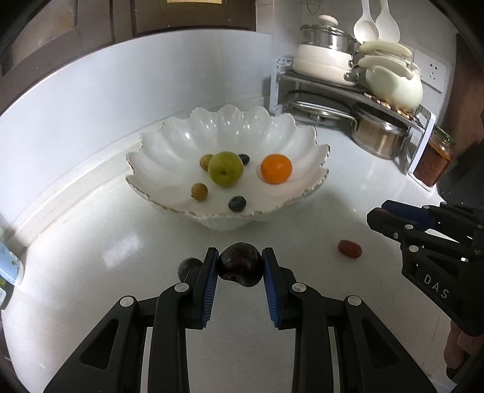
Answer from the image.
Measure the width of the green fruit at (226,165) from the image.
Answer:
0.05 meters.
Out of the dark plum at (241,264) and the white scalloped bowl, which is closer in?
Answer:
The dark plum.
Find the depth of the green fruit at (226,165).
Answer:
0.23 meters.
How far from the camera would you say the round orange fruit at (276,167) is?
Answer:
0.25 meters.
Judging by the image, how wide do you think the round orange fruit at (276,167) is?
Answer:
0.04 meters.
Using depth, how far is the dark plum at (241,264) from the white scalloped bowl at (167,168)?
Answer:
0.23 meters.
